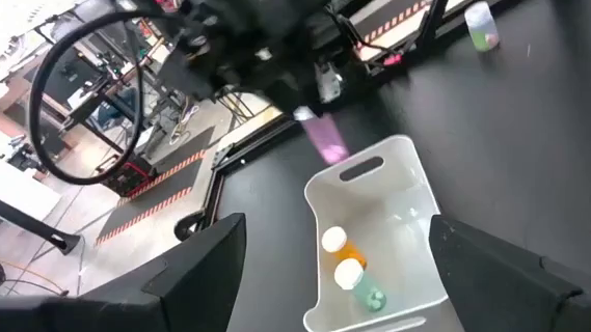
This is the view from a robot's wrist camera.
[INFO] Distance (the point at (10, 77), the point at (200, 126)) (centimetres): 268.8
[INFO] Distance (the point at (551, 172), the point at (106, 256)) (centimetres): 340.1
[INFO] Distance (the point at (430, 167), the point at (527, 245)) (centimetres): 14.8
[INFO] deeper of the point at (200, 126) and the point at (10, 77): point at (10, 77)
